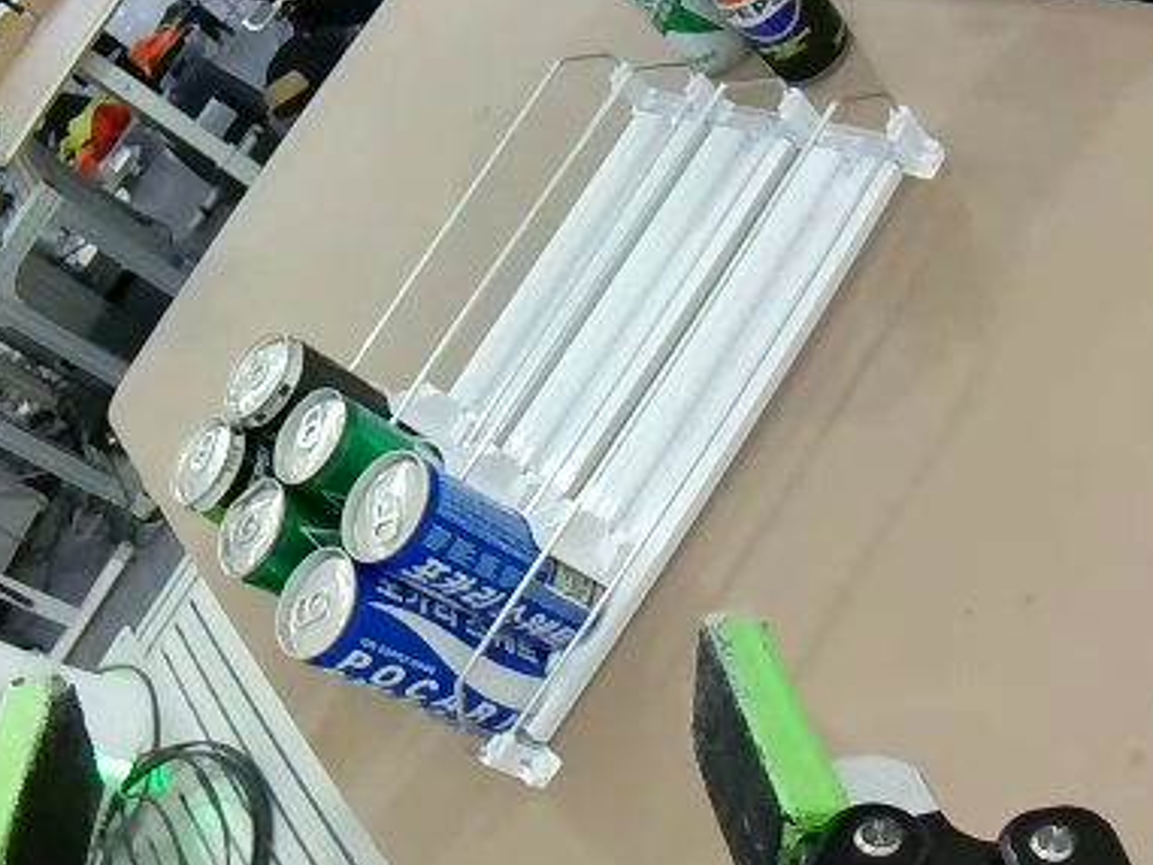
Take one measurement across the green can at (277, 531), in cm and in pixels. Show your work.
Physical span ≈ 5.2 cm
Edges: (232, 576), (307, 502)
Apparent span = √((307 − 232)² + (576 − 502)²) = 105 px
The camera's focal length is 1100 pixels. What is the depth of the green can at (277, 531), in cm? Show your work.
Distance from the camera = focal length × physical span / apparent span = 1100 × 5.2 / 105 = 54.5 cm
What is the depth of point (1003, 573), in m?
0.410
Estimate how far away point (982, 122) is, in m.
0.520
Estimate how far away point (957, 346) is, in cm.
47.3
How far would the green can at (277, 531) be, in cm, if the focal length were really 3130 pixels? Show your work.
Distance from the camera = focal length × physical span / apparent span = 3130 × 5.2 / 105 = 155.0 cm
